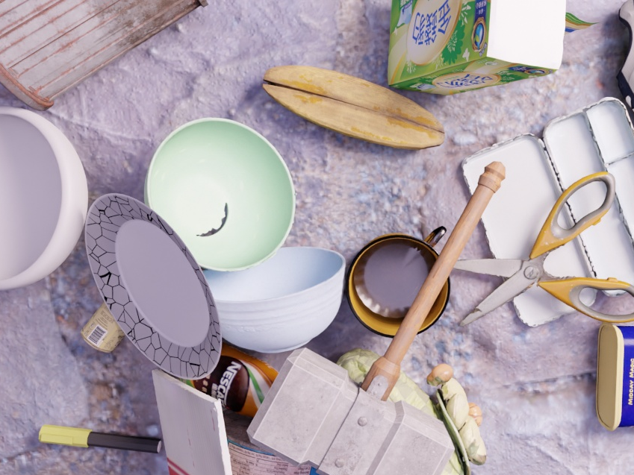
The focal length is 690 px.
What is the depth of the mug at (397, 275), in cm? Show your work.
Edge pixels: (391, 233), (391, 337)
Actual size: about 10.7 cm
Size in the image = 337 - 233 = 104 px
Depth = focal length * actual size / size in the image = 690 * 10.7 / 104 = 71.0 cm
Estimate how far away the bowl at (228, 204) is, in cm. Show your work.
Edge pixels: (219, 117), (219, 271)
Actual size: about 15.3 cm
Size in the image = 271 - 117 = 154 px
Depth = focal length * actual size / size in the image = 690 * 15.3 / 154 = 68.6 cm
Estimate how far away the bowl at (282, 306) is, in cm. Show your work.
Edge pixels: (203, 273), (345, 273)
Actual size: about 14.2 cm
Size in the image = 345 - 203 = 142 px
Depth = focal length * actual size / size in the image = 690 * 14.2 / 142 = 69.0 cm
